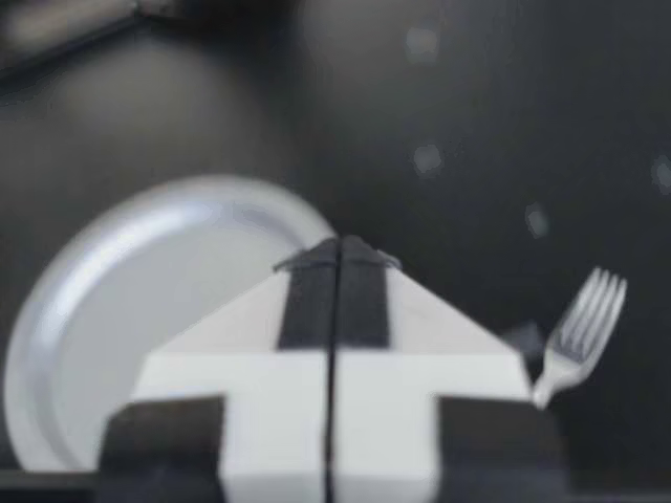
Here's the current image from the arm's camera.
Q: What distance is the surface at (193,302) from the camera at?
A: Close to 484 millimetres.
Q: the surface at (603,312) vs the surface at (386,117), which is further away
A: Looks like the surface at (386,117).
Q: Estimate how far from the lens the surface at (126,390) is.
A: The camera is 464 millimetres from the surface at (126,390).
